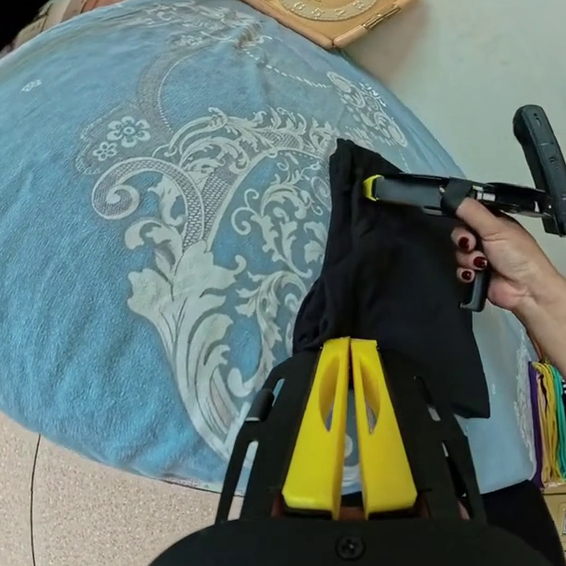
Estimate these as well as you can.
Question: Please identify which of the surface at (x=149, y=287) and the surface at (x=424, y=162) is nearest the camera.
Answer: The surface at (x=149, y=287).

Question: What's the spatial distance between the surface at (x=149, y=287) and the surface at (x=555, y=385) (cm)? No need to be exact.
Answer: Approximately 99 cm.

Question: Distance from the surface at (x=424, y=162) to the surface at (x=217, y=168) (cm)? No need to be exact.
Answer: Approximately 58 cm.

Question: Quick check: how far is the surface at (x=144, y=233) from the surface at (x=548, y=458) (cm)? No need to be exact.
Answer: Approximately 97 cm.

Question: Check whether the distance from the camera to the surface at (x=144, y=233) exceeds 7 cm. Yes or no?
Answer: Yes.

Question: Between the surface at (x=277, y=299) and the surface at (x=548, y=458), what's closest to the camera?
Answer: The surface at (x=277, y=299).

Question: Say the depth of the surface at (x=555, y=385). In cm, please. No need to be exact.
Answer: Approximately 45 cm.

